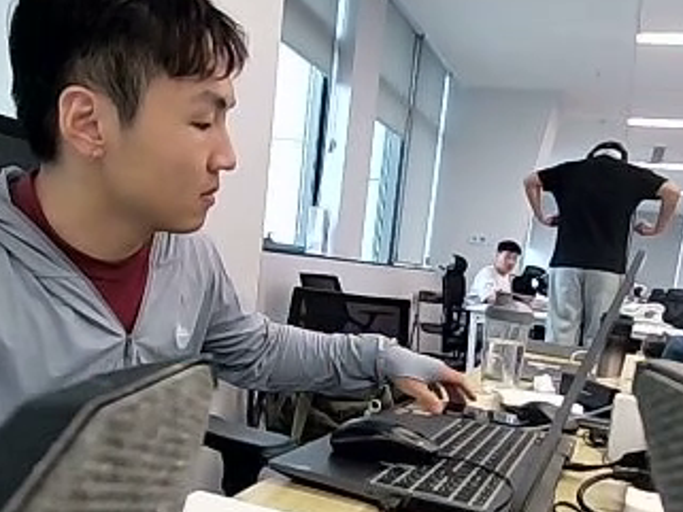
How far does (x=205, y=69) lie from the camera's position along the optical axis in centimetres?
64.1

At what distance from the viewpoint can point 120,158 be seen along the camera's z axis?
0.644 m

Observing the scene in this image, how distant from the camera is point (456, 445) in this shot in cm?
73.5

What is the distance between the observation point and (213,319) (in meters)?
0.863

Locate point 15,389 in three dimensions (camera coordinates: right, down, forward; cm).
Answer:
(-28.7, 12.3, 60.7)

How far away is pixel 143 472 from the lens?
0.254ft

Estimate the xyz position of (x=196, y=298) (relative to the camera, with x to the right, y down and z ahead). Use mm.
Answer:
(-171, 54, 806)

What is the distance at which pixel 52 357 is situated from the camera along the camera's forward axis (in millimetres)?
630

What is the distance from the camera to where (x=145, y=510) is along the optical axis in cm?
7.8

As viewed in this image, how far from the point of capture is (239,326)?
882mm

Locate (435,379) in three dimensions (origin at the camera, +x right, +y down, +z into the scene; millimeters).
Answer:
(133, 175, 896)

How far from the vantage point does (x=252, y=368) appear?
889 mm
